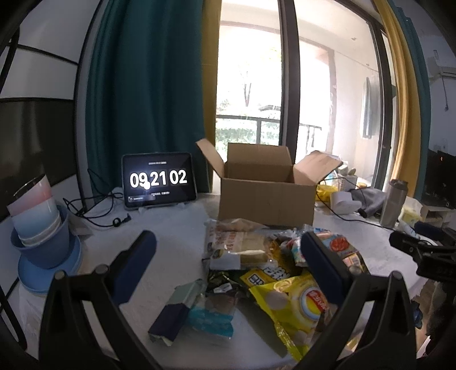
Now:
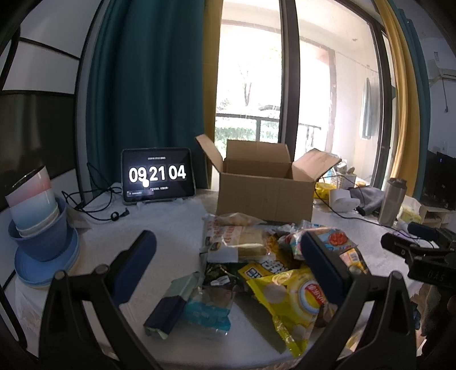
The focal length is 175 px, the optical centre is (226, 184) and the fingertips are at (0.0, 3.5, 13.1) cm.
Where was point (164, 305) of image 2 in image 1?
[168, 312]
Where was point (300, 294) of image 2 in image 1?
[301, 301]
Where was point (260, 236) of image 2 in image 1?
[262, 242]
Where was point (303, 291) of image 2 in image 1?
[304, 298]
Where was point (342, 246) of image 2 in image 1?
[343, 252]
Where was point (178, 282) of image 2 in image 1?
[181, 289]
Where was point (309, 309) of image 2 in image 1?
[310, 315]
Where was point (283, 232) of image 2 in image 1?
[284, 237]
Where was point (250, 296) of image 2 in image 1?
[252, 302]
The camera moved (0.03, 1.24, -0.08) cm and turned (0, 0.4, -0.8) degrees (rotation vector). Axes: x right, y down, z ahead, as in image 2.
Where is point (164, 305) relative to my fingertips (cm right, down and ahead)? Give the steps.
Same point in image 1: (168, 312)
Lens distortion: too large to triangulate
Depth: about 17.8 cm
Right of the camera: about -8.1 cm
Down from the camera: about 15.9 cm
Offset = (right, down, depth) - fingertips = (-8.1, 15.9, 17.8) - (0.0, 3.5, 13.1) = (-8.1, 12.4, 4.7) cm
Between the fingers? no
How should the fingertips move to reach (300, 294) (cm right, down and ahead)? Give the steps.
Same point in image 1: (301, 301)
Lens distortion: too large to triangulate
Depth: about 16.7 cm
Right of the camera: about 8.9 cm
Down from the camera: about 13.5 cm
Offset = (right, down, depth) - fingertips = (8.9, 13.5, 16.7) - (0.0, 3.5, 13.1) = (8.9, 10.0, 3.6) cm
Between the fingers? no
